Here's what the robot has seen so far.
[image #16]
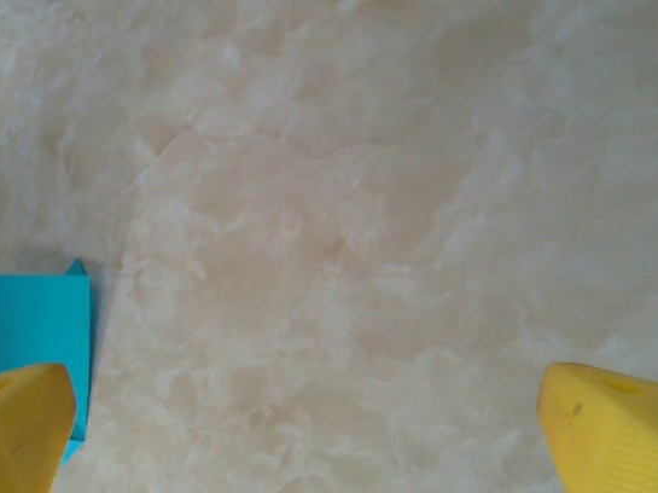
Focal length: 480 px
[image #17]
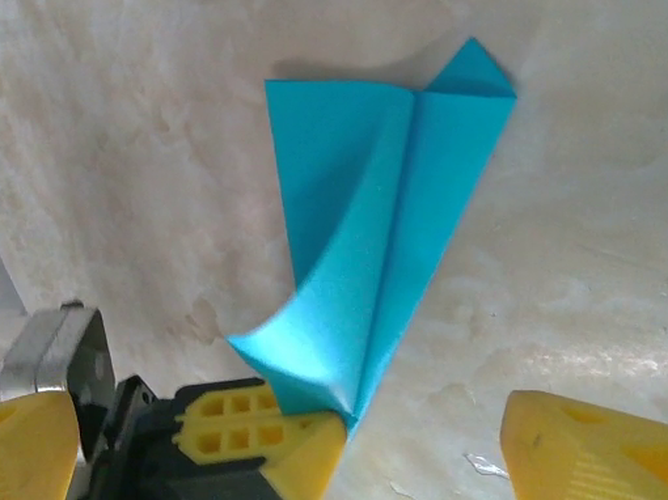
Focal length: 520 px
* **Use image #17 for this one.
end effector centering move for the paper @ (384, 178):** right by 1.1 inches, then up by 0.8 inches
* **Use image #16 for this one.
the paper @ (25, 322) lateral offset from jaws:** left by 7.3 inches
